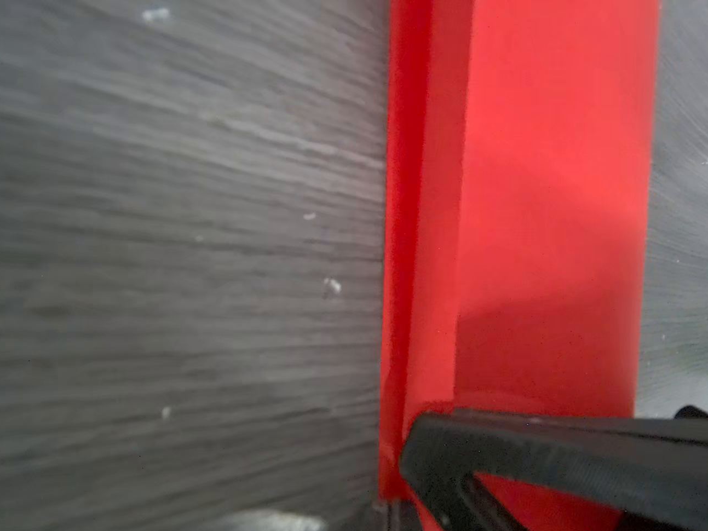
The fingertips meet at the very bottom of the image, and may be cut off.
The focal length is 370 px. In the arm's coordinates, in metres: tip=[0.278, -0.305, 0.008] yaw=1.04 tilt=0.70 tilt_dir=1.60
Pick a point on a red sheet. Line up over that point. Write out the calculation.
Red sheet: pixel (521, 83)
Spot straight below the gripper: (381, 525)
Offset right in the picture ≈ 0.036 m
Offset up in the picture ≈ 0.106 m
Picture right, in the arm's axes = (cos(yaw), sin(yaw)) = (cos(1.04), sin(1.04)) = (0.506, 0.862)
Picture up, in the arm's axes = (-sin(yaw), cos(yaw)) = (-0.862, 0.506)
Move = offset right × picture right + offset up × picture up = 0.036 × (0.506, 0.862) + 0.106 × (-0.862, 0.506) = (-0.073, 0.085) m
Goal = tip + move = (0.278, -0.305) + (-0.073, 0.085) = (0.205, -0.220) m
Distance to move = √((-0.073)² + 0.085²) = 0.112 m
Lined up already (within 0.02 m)? 0.112 ≥ 0.02, so no
